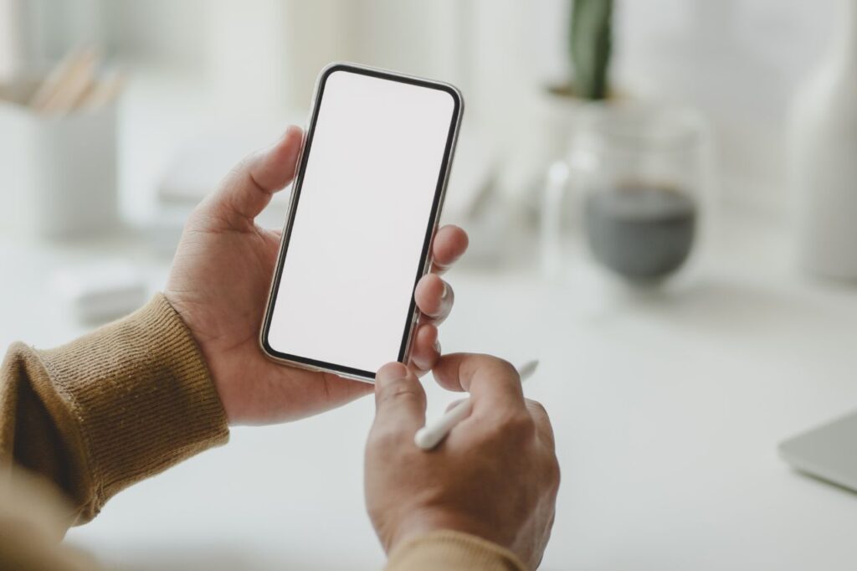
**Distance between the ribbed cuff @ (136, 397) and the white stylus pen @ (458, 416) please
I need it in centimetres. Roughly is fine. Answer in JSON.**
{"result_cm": 16}

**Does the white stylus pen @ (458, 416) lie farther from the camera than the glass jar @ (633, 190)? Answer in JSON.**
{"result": false}

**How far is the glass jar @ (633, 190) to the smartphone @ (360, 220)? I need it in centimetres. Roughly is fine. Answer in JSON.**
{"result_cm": 27}

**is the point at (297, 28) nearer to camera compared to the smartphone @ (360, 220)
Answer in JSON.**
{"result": false}

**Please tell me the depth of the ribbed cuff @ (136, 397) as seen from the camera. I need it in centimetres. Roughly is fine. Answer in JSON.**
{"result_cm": 78}

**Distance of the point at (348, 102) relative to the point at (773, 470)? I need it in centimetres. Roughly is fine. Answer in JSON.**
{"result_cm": 28}

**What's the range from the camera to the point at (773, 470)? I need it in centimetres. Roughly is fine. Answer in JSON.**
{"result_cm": 86}

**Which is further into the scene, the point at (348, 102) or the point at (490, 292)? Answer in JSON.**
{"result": "point at (490, 292)"}

